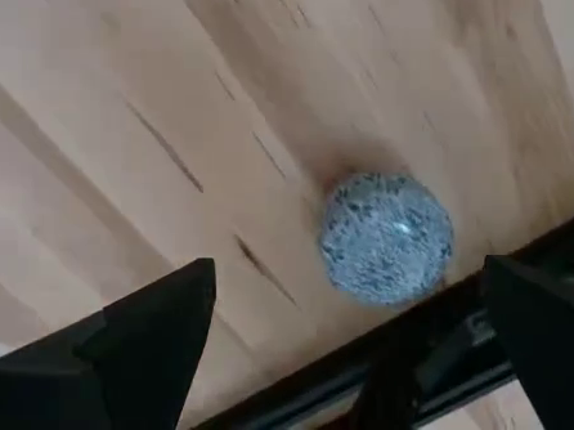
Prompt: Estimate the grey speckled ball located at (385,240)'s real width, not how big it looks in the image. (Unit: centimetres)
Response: The real-world width of the grey speckled ball located at (385,240) is close to 6.1 centimetres.

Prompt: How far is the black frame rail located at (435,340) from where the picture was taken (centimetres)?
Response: In camera coordinates, the black frame rail located at (435,340) has a depth of 23.4 centimetres.

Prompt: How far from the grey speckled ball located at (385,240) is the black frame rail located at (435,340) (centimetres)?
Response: The black frame rail located at (435,340) and the grey speckled ball located at (385,240) are 8.6 centimetres apart.

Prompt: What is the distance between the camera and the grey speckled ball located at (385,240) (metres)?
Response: The grey speckled ball located at (385,240) is at a depth of 0.185 metres.

